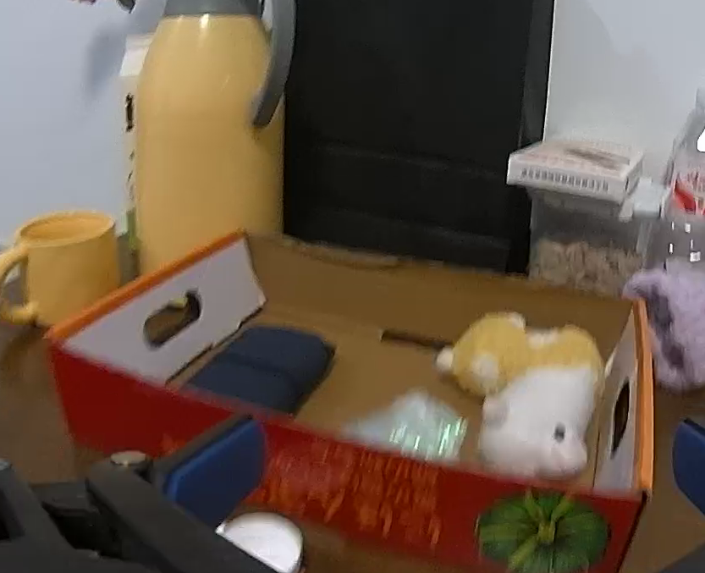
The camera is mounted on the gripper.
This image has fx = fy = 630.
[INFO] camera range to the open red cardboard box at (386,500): 0.274 metres
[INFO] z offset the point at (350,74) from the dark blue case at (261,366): 0.185 metres
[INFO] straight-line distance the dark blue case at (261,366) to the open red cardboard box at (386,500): 0.153 metres
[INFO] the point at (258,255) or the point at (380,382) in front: the point at (380,382)
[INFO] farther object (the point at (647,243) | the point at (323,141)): the point at (323,141)
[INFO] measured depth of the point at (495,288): 0.454 metres
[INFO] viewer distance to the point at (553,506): 0.241 metres
